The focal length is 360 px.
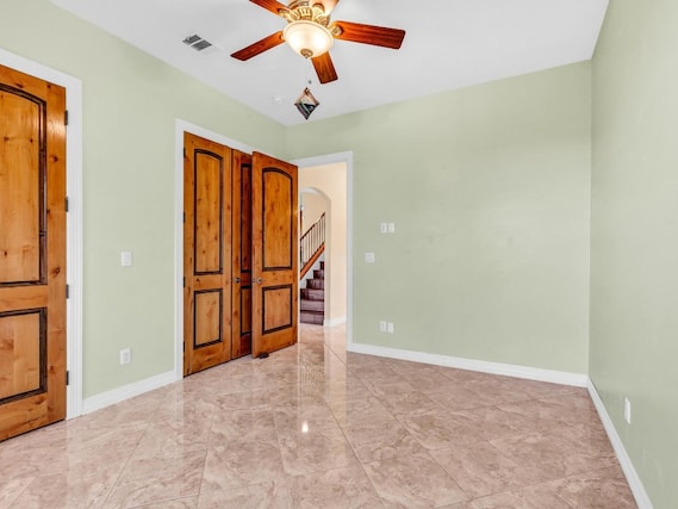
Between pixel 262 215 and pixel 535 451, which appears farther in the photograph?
pixel 262 215

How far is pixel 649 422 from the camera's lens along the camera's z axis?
1.65m

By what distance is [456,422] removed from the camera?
103 inches

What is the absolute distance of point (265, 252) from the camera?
14.4 ft

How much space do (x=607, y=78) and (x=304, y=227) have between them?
741 centimetres

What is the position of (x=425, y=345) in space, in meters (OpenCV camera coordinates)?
(0.99, 1.03, 4.06)

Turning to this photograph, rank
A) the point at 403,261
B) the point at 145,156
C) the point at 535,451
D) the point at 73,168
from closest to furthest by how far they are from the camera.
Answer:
the point at 535,451 < the point at 73,168 < the point at 145,156 < the point at 403,261

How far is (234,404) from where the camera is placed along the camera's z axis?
295 centimetres

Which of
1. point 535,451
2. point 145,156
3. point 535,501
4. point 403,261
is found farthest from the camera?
point 403,261

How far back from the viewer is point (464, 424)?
8.46 ft

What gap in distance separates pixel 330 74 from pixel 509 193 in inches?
83.7

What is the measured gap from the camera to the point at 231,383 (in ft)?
11.3

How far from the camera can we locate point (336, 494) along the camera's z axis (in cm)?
184

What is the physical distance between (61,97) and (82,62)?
355mm

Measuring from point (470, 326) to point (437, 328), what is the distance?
13.8 inches

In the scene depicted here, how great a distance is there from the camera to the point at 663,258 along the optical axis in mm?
1521

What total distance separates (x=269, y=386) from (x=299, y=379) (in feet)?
1.04

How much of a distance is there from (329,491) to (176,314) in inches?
92.5

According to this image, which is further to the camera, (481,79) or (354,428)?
(481,79)

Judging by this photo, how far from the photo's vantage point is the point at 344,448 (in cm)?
227

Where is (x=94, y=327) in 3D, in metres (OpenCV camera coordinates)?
(-1.92, 0.57, 2.86)

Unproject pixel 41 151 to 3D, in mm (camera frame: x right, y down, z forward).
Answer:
(-2078, -715, 2541)

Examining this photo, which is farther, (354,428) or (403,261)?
(403,261)
